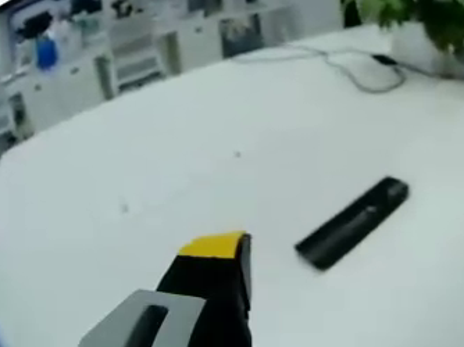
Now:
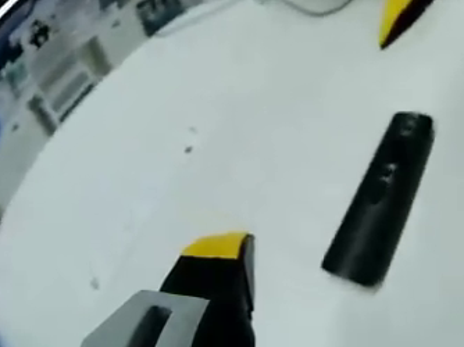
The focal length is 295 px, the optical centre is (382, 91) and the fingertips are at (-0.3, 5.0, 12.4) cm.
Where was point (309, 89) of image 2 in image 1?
[339, 143]
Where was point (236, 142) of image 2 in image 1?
[272, 164]
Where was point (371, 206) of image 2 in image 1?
[344, 225]
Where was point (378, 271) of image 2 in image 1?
[331, 262]
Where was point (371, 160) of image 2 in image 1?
[357, 199]
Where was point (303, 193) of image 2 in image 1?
[305, 207]
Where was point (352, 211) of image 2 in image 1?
[327, 226]
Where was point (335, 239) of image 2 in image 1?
[310, 236]
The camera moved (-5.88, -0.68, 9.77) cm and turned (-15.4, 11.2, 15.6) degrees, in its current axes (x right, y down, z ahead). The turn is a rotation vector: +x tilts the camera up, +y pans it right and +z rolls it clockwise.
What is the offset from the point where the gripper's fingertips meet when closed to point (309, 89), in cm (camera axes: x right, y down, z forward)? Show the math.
In image 1: (339, 143)
Lens distortion: small
Corrected for the turn = (339, 143) rotated by (15.4, -11.2, -15.6) degrees = (285, 82)
Shift in x = 285 − 309 = -24 px
Pixels from centre = 285 − 382 = -97 px
Depth = (focal length × move right − pixels from centre × move ahead) / shift = (295 × (-5.88) − (-97) × 9.77) / (-24) = (-1734.6 − (-947.69)) / (-24) = -786.91 / (-24) = 32.8 cm
Right of the camera ≈ -8.4 cm
Down from the camera ≈ -0.3 cm
Offset = (right, down, depth) − fingertips = (-8.4, -0.3, 32.8) − (-0.3, 5.0, 12.4) = (-8.1, -5.3, 20.4) cm
Is that point where the fingertips would close? no
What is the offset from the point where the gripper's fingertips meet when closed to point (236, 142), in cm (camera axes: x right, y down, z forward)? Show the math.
In image 1: (272, 164)
Lens distortion: too large to triangulate
Estimated depth ≈ 28.1 cm
Right of the camera ≈ -15.3 cm
Down from the camera ≈ 5.3 cm
Offset = (right, down, depth) − fingertips = (-15.3, 5.3, 28.1) − (-0.3, 5.0, 12.4) = (-15.0, 0.3, 15.7) cm
Is that point where the fingertips would close? no
